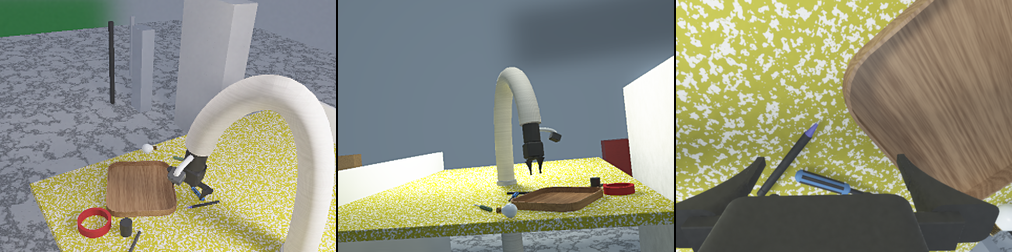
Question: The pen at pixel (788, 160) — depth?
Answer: It's 0.201 m away.

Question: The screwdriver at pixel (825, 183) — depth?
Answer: It's 0.217 m away.

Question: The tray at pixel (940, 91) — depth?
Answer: It's 0.197 m away.

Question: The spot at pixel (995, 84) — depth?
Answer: It's 0.203 m away.

